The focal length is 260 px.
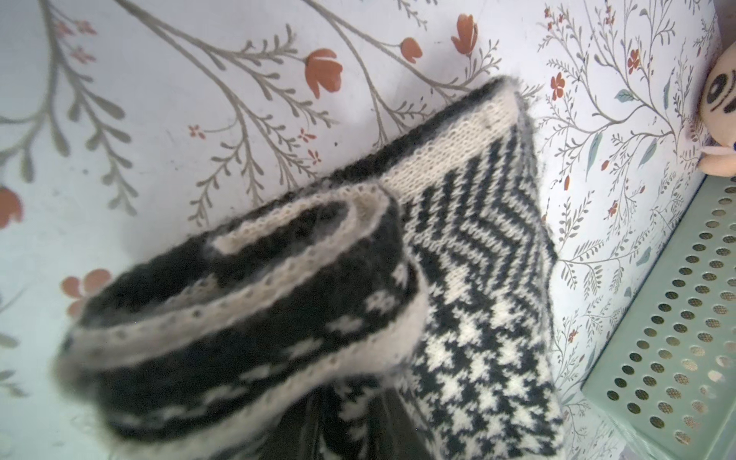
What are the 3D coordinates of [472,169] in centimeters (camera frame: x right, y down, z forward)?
(5.6, -2.5, 11.8)

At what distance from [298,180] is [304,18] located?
52 mm

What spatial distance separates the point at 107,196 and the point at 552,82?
212mm

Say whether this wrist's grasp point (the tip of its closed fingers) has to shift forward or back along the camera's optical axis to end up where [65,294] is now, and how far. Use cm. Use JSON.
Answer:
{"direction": "back", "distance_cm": 1.8}

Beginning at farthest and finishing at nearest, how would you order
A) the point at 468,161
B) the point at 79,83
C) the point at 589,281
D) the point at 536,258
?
the point at 589,281 → the point at 536,258 → the point at 468,161 → the point at 79,83

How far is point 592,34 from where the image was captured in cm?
15.1

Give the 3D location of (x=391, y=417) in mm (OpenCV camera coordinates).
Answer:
(11, 45, 65)

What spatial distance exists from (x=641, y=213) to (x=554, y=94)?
0.584 feet

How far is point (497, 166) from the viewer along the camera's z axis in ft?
0.404

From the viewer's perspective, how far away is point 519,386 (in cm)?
15.0

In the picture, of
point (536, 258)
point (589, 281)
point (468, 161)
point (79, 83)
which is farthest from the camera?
point (589, 281)

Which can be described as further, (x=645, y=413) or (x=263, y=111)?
(x=645, y=413)

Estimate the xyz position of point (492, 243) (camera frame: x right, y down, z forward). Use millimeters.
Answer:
(73, 7, 132)

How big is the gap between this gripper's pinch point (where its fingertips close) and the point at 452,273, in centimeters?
6.5

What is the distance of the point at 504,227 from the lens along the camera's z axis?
13.1 centimetres

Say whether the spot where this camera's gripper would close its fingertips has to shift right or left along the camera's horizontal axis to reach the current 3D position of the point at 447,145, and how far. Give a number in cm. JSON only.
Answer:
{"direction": "right", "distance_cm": 4.2}

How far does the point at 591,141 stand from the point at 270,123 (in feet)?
0.690

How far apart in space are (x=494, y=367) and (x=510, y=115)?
0.411ft

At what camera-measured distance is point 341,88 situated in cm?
9.8

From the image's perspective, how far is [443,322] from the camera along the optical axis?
12.9cm

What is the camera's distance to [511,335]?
14.7cm

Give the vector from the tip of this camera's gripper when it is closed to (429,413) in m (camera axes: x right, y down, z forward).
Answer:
(0.041, 0.040, 0.038)

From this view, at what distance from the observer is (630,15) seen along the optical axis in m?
0.160

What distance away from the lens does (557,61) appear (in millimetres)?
144

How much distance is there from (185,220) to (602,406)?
0.396 meters

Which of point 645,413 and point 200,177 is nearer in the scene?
point 200,177
